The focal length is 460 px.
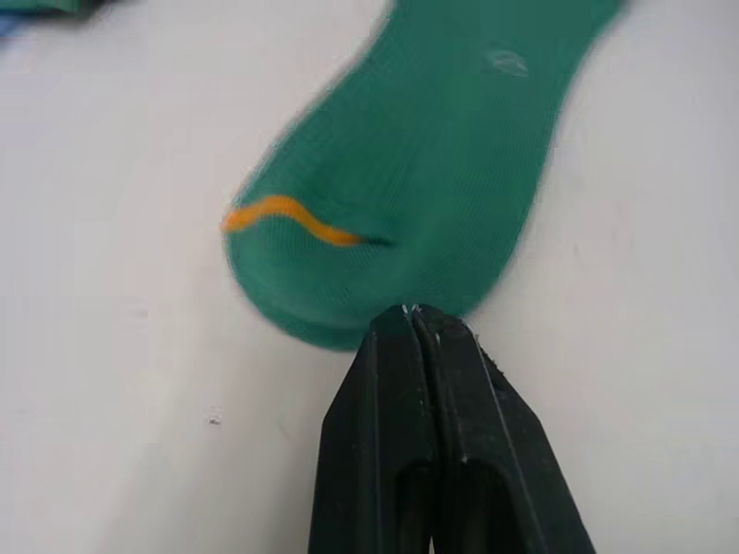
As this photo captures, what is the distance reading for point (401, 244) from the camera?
0.115 m

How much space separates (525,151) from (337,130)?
57mm

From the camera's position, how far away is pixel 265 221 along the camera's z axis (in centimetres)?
11.3

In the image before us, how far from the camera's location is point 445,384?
66 millimetres

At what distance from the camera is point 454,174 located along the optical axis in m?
0.127

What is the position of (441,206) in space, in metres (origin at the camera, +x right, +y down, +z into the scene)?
(0.018, -0.019, 0.121)

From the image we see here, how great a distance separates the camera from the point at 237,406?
107 millimetres

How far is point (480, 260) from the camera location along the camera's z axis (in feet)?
0.382

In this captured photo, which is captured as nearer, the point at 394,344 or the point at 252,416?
the point at 394,344

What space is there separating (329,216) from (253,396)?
48 mm

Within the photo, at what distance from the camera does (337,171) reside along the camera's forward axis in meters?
0.125

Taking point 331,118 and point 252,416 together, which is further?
point 331,118

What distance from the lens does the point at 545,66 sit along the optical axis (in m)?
0.157

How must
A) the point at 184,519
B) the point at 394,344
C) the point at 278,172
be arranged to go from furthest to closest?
the point at 278,172, the point at 184,519, the point at 394,344

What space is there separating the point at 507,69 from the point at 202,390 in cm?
13.8

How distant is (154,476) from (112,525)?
0.012m

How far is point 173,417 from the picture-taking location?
10.8 cm

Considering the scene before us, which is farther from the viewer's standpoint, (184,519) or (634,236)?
(634,236)

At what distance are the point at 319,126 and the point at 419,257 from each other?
55 millimetres

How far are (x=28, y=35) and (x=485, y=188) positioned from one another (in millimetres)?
226

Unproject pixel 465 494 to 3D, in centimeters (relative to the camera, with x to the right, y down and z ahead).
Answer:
(1.2, 2.8, 5.7)

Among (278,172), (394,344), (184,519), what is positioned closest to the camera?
(394,344)

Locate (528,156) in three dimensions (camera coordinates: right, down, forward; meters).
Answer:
(0.046, -0.036, 0.135)
